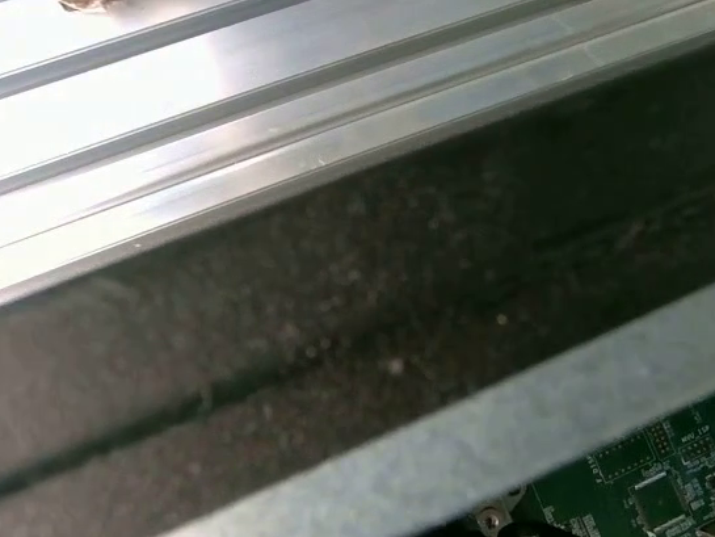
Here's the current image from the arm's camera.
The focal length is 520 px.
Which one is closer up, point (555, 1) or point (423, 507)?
point (423, 507)
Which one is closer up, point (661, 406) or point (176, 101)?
point (661, 406)
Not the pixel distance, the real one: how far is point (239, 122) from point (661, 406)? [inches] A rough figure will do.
around 8 inches
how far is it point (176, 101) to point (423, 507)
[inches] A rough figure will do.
around 8 inches
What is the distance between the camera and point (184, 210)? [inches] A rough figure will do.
around 8 inches
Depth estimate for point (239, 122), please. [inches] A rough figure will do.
around 8 inches
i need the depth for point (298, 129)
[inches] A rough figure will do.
around 8 inches
